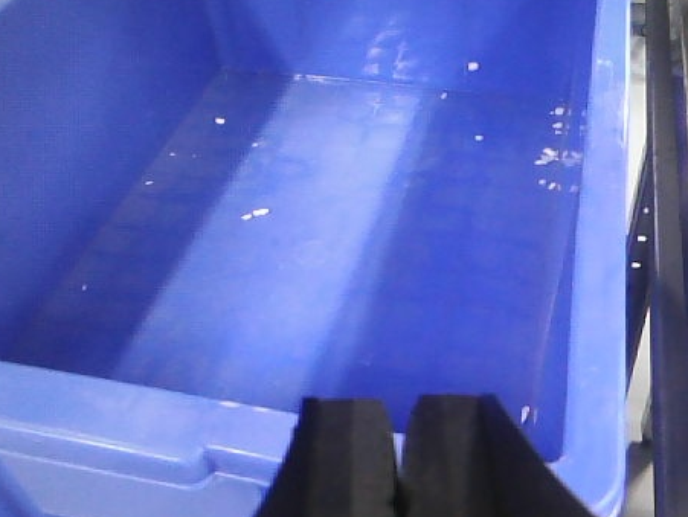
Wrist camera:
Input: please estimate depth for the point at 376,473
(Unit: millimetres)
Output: About 94 millimetres.
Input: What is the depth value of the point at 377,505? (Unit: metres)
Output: The point at 377,505 sits about 0.089 metres away.
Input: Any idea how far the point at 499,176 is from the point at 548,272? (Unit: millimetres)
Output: About 105 millimetres.
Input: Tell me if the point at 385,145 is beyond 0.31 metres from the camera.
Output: yes
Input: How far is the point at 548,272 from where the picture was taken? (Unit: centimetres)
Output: Around 48.4 centimetres.
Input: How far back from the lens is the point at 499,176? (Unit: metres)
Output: 0.560 metres or so.
